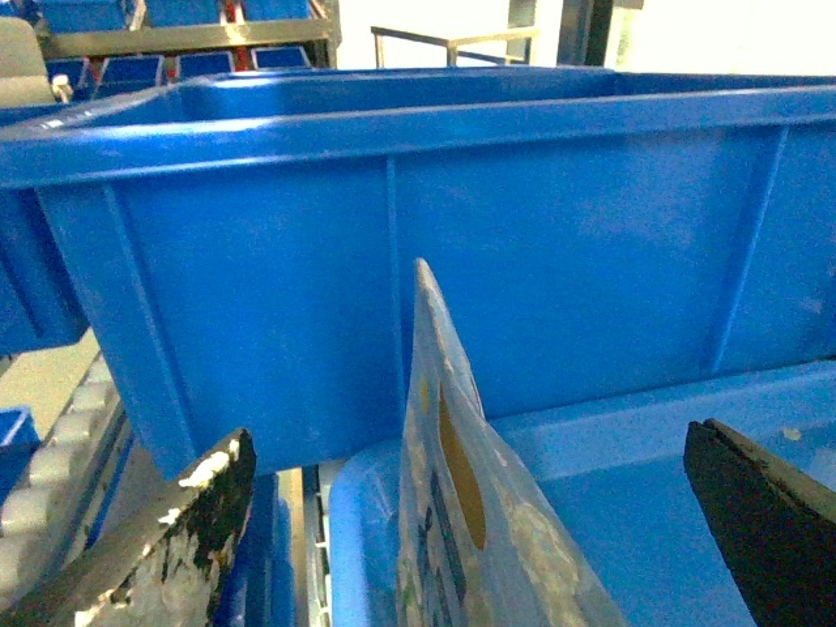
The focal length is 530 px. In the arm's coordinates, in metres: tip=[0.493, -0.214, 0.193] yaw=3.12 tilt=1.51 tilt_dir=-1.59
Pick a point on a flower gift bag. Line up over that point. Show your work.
Flower gift bag: at (461, 536)
Going straight down, the gripper lands at: (476, 450)
Gap right in the picture: about -0.002 m
Gap up in the picture: about 0.001 m
Picture right, in the arm's axes = (cos(yaw), sin(yaw)) = (cos(3.12), sin(3.12)) = (-1.000, 0.022)
Picture up, in the arm's axes = (-sin(yaw), cos(yaw)) = (-0.022, -1.000)
Move = gap right * picture right + gap up * picture up = -0.002 * (-1.000, 0.022) + 0.001 * (-0.022, -1.000) = (0.002, -0.001) m
Target = tip + move = (0.493, -0.214) + (0.002, -0.001) = (0.495, -0.215) m
Distance to move = sqrt(0.002^2 + (-0.001)^2) = 0.002 m
Lined up already (within 0.02 m)? 0.002 < 0.02, so yes
